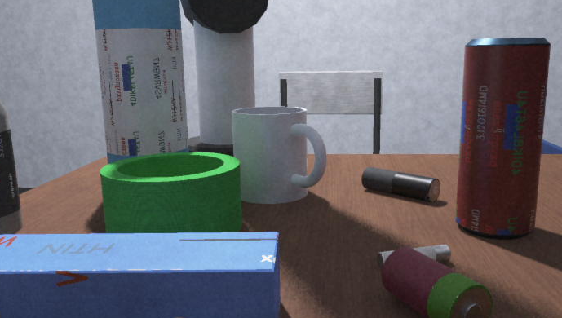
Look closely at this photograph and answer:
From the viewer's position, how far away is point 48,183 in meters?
0.52

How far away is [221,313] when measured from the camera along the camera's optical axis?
0.690 feet

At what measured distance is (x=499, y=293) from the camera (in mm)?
259

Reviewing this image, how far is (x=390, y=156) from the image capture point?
0.61 metres

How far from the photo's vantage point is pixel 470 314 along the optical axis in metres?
0.21

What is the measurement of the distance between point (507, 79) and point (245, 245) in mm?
198

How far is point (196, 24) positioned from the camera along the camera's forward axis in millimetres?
506

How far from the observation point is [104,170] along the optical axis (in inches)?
13.90

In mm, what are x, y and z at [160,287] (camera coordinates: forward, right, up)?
(209, -51, -54)

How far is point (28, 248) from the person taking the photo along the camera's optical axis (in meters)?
0.24

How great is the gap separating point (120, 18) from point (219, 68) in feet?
0.37

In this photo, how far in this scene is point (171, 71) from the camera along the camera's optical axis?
0.45 meters

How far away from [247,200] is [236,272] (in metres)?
0.23

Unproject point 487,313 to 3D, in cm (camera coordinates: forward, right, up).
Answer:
(22.0, 9.3, -7.0)

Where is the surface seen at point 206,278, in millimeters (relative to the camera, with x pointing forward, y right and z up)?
(207, -31, -50)

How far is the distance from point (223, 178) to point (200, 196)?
21mm

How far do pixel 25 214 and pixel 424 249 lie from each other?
1.050 ft

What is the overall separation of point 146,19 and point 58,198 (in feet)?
0.60
